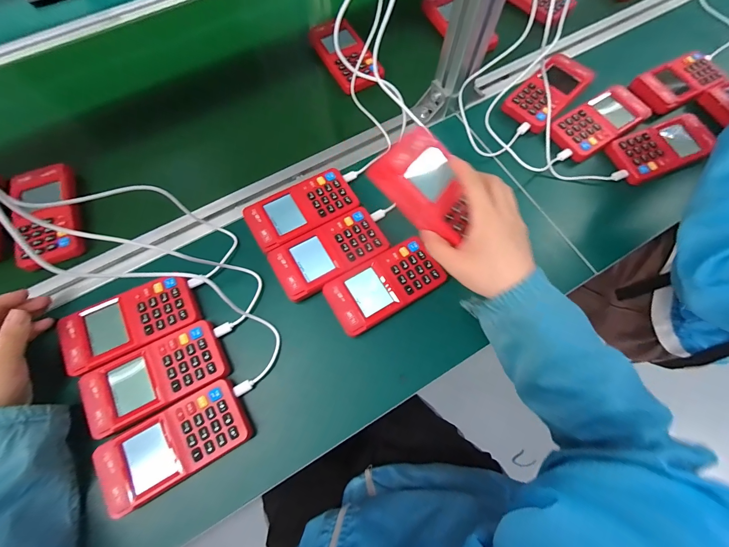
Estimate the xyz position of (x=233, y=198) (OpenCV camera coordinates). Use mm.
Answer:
(-175, -100, 430)

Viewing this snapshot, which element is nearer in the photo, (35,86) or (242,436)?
(242,436)

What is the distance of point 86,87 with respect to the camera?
577mm

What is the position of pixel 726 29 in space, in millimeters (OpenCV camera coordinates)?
(603, -407, 538)

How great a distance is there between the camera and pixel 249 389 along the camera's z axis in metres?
0.347

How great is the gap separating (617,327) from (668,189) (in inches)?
13.16

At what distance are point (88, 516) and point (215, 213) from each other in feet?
1.117

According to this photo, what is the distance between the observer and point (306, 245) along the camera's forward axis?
391mm

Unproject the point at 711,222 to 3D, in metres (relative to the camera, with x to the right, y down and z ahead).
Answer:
(0.358, -0.053, 0.333)

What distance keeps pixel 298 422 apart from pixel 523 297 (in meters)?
0.268

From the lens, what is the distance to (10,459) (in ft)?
0.906

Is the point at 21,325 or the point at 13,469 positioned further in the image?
the point at 21,325

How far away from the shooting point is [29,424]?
290 millimetres

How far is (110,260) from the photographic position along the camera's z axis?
1.288 feet

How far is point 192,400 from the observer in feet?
1.088

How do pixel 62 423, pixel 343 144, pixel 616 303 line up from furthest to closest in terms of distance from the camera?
pixel 616 303
pixel 343 144
pixel 62 423

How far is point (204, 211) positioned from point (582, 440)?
49.1 centimetres

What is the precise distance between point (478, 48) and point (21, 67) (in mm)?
672

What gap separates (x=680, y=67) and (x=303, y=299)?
0.667 meters

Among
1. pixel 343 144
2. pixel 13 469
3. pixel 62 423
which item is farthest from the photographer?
pixel 343 144

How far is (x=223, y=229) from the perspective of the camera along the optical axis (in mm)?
413

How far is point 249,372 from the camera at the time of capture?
0.356 m
